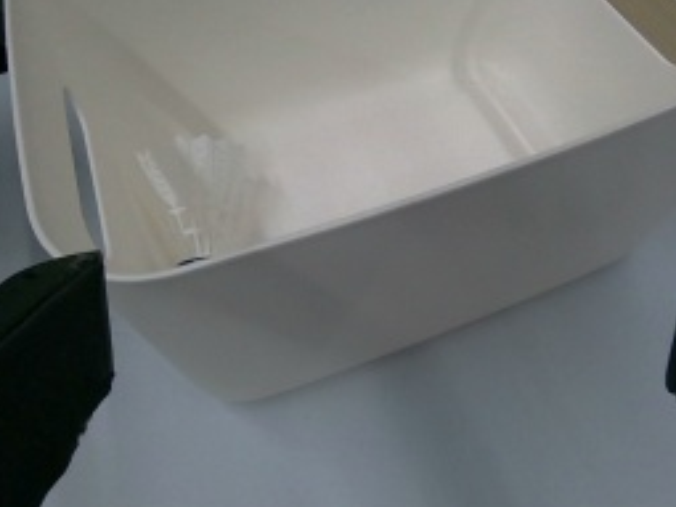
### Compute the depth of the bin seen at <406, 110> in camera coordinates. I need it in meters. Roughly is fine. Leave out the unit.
0.36

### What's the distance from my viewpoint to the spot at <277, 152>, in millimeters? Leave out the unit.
344

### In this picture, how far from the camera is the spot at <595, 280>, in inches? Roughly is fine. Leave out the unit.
12

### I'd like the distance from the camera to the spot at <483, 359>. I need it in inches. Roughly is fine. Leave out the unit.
11

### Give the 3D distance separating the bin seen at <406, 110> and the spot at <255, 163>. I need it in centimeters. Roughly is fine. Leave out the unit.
10

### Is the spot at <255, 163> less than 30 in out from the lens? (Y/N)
Y

